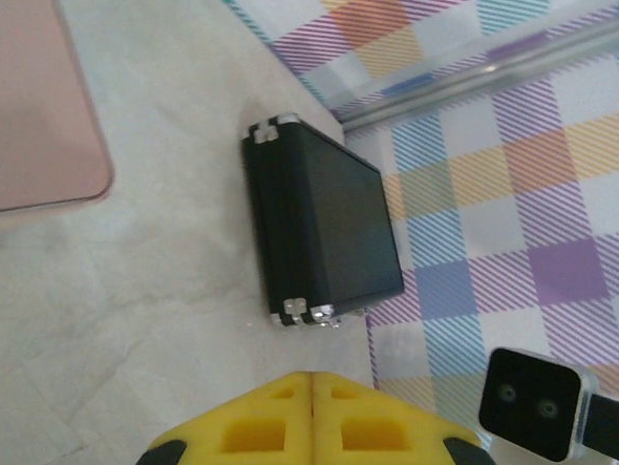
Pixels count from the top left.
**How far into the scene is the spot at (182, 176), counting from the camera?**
Close to 34.0 cm.

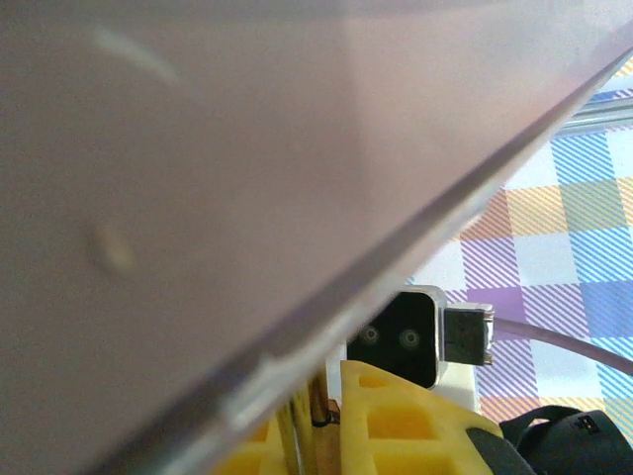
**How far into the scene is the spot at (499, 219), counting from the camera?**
Close to 69.2 cm.

